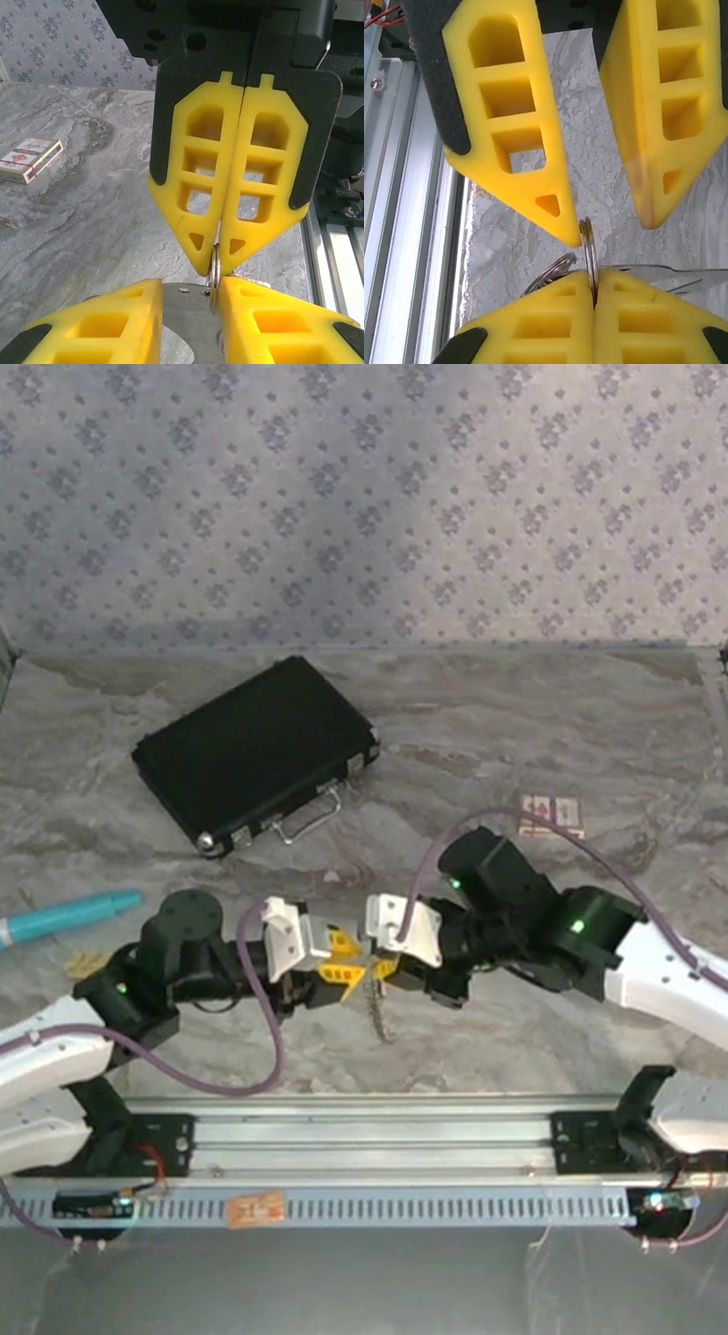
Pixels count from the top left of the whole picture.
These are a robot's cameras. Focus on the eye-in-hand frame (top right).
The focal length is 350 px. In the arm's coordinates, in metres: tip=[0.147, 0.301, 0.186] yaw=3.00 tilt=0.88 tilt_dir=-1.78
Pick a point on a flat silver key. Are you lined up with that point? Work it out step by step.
Flat silver key: pixel (697, 278)
Going straight down, the gripper lands at: (577, 308)
Error right in the image ≈ 0.089 m
Error up in the image ≈ 0.019 m
Image right, in the arm's axes = (cos(yaw), sin(yaw)) = (cos(3.00), sin(3.00)) = (-0.990, 0.141)
Image up, in the arm's axes = (-sin(yaw), cos(yaw)) = (-0.141, -0.990)
Move = error right × image right + error up × image up = 0.089 × (-0.990, 0.141) + 0.019 × (-0.141, -0.990) = (-0.091, -0.006) m
Goal = tip + move = (0.147, 0.301) + (-0.091, -0.006) = (0.056, 0.295) m
Distance to move = √((-0.091)² + (-0.006)²) = 0.091 m
Lined up (within 0.02 m)? 0.091 ≥ 0.02, so no
